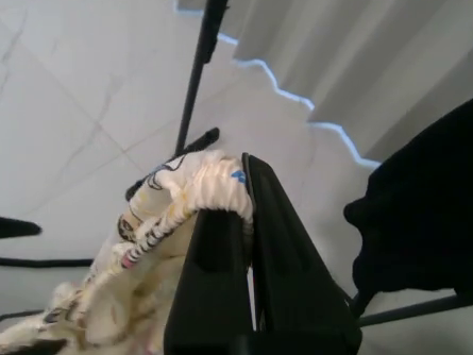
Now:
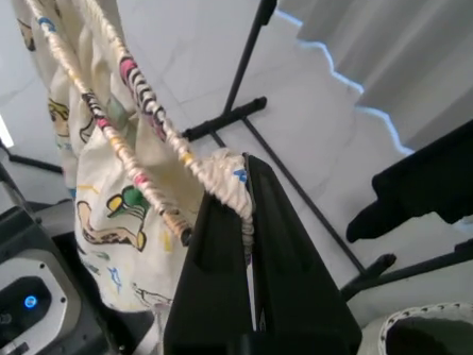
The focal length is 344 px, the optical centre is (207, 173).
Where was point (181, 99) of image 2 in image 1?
[125, 145]
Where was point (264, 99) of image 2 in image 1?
[216, 130]
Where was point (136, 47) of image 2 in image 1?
[63, 90]
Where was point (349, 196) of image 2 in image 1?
[320, 217]
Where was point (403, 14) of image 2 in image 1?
[344, 26]
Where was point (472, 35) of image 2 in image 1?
[416, 44]
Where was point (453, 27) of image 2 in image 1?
[396, 37]
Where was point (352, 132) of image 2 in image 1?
[311, 151]
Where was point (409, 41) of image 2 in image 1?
[355, 54]
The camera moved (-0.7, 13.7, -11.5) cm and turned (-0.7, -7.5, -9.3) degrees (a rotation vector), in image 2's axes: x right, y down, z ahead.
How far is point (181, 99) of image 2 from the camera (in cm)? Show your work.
In image 1: (125, 145)
Lens distortion: small
Without the rotation = (125, 145) rotated by (0.7, 7.5, 9.3) degrees = (177, 132)
Parallax in y = 132 - 99 = 33 px
Pixels from centre = 132 - 173 = -41 px
Depth = (focal length * move down - pixels from centre * move ahead) / parallax = (344 * 13.7 - (-41) * (-11.5)) / 33 = (4712.8 - 471.5) / 33 = 4241.3 / 33 = 128.5 cm
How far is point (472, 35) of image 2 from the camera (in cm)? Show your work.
In image 1: (416, 44)
Lens distortion: too large to triangulate
Depth by eye ~ 99.3 cm
